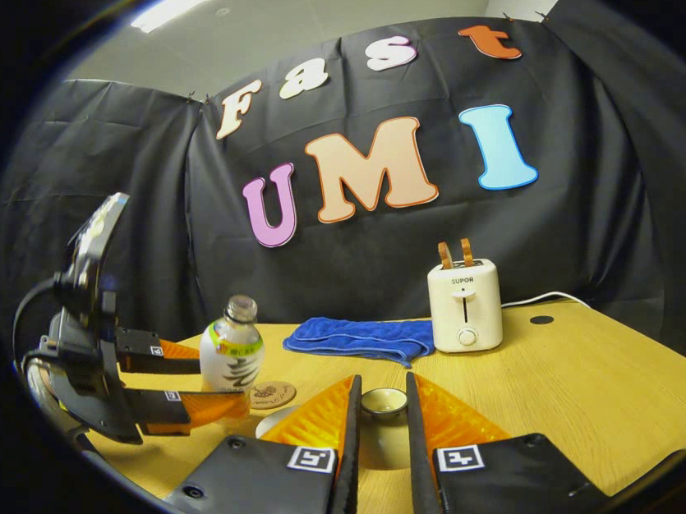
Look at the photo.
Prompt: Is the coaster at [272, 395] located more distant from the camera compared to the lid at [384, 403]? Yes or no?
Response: yes

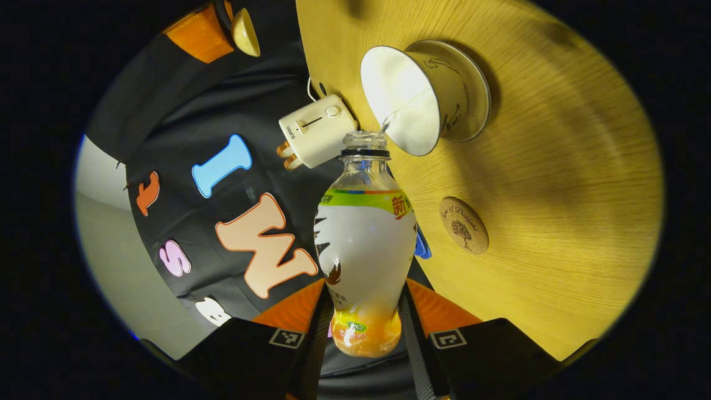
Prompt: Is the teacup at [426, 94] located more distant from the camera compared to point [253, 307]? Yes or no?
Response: no

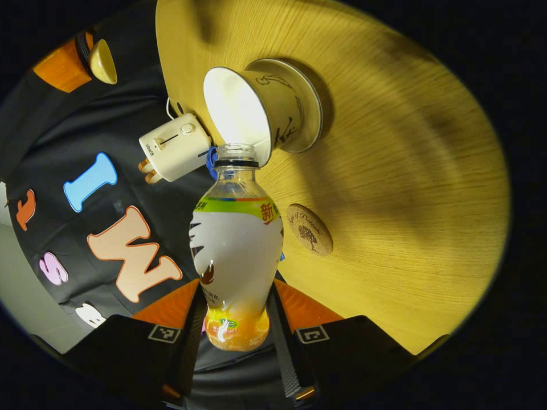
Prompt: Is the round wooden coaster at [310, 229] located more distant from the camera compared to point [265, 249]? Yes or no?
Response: yes

